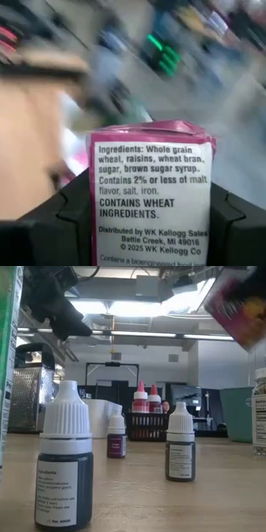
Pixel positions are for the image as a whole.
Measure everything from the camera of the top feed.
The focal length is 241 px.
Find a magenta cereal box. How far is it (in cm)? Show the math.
Position in the image: (153, 195)
Edges: (90, 193), (210, 193)
Size in the image = 210 - 90 = 120 px
Physical size: about 3.6 cm
Distance = focal length * physical size / size in the image = 241 * 3.6 / 120 = 7.2 cm
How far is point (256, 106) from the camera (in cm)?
362.2
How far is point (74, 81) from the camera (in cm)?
74.9
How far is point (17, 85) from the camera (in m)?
0.626
